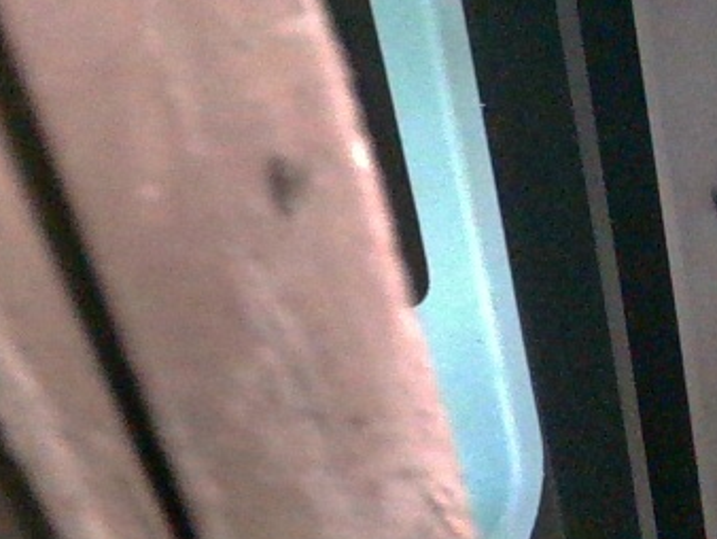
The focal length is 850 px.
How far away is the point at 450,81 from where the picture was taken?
264mm

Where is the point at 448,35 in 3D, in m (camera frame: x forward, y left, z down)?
(0.261, -0.027, -0.071)

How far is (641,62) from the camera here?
63.1 cm

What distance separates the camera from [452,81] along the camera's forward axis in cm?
26.4

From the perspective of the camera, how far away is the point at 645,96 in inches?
25.06

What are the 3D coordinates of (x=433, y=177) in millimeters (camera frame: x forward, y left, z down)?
(276, -24, -29)

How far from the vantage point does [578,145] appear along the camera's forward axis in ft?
1.848

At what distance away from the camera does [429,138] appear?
0.896 feet

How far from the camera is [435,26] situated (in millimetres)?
259

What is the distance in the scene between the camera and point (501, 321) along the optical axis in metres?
0.284

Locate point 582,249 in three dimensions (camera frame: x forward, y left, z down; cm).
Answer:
(59.0, -15.2, -1.3)

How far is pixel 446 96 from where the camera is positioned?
0.264 metres
